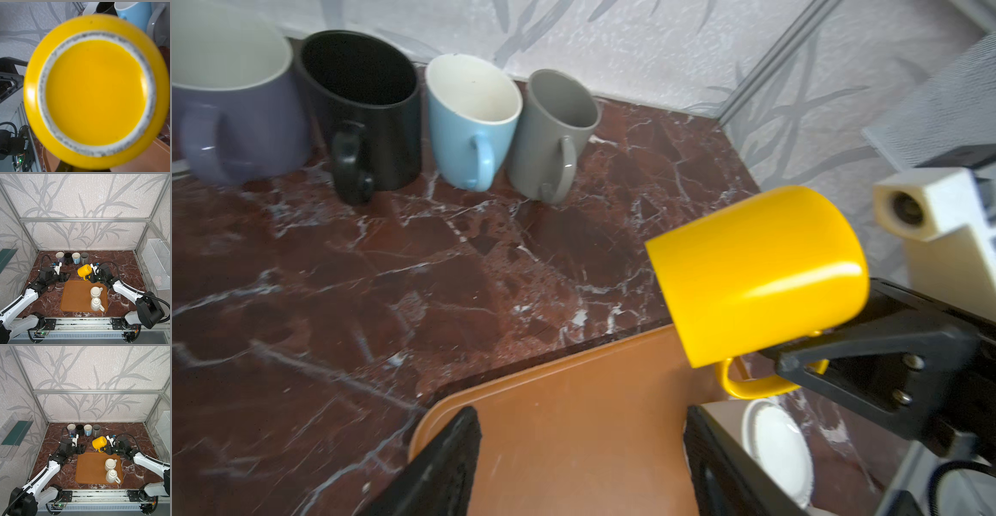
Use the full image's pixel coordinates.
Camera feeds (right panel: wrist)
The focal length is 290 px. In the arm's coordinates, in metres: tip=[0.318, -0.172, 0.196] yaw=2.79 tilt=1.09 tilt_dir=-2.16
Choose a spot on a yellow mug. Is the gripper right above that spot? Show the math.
Yellow mug: pixel (756, 272)
Where the gripper would land: (485, 444)
Error right in the image ≈ 0.089 m
Error up in the image ≈ 0.065 m
Image right, in the arm's axes = (cos(yaw), sin(yaw)) = (cos(2.79), sin(2.79)) = (-0.939, 0.344)
Image up, in the arm's axes = (-sin(yaw), cos(yaw)) = (-0.344, -0.939)
Move = error right × image right + error up × image up = 0.089 × (-0.939, 0.344) + 0.065 × (-0.344, -0.939) = (-0.106, -0.030) m
New position = tip + move = (0.318, -0.172) + (-0.106, -0.030) = (0.212, -0.202) m
Distance to move = √((-0.106)² + (-0.030)²) = 0.110 m
Lined up (within 0.02 m)? 0.110 ≥ 0.02, so no
